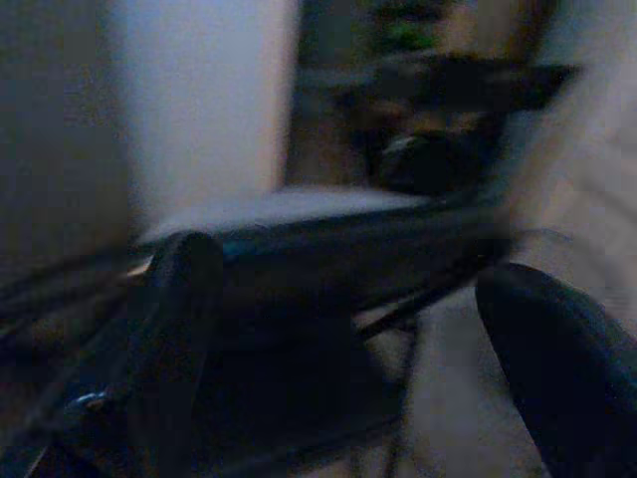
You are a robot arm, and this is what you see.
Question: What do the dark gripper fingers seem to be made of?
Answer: They seem to be made of dark plastic or rubber.

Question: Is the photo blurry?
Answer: Yes, the photo is quite blurry.

Question: How far do you reckon the spot at 328,249 is from point 484,275? Say it as you would aloud.
Answer: Eleven centimetres.

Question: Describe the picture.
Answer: A dim, blurry indoor view shows two dark gripper fingers in front of a large dark object with a pale top, with a pale upright surface and dark clutter behind it.

Question: Looking at this photo, what's the depth of the spot at 328,249? Say it as you would aloud.
Answer: Twenty centimetres.

